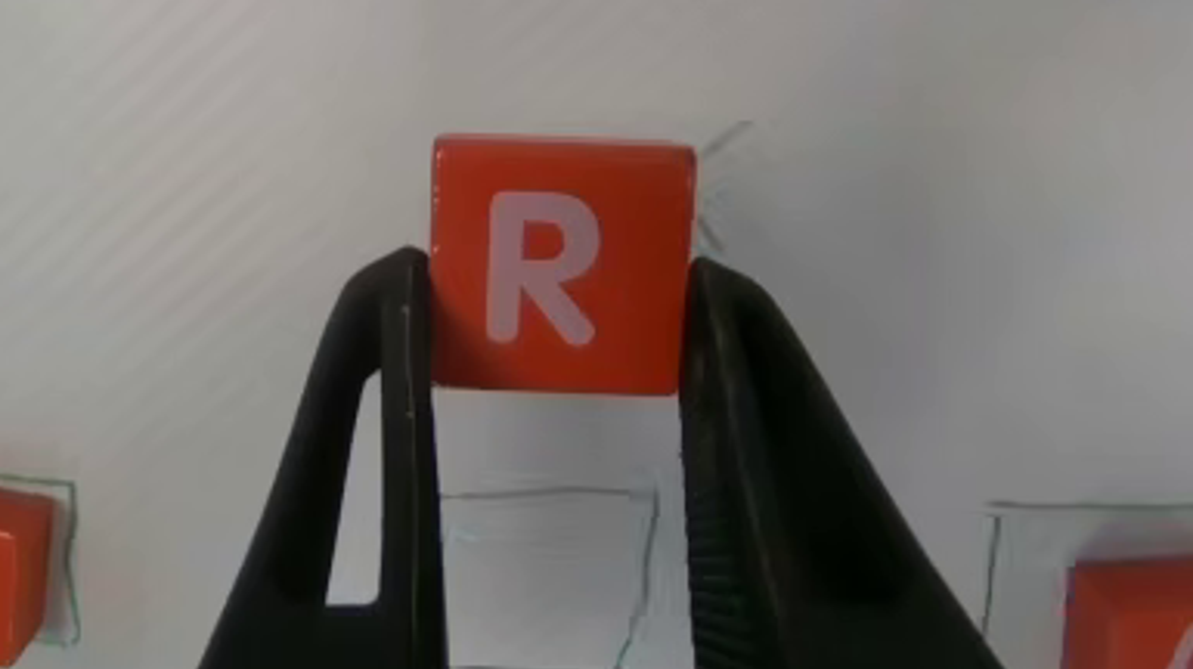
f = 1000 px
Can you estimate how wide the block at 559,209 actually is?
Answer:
2.9 centimeters.
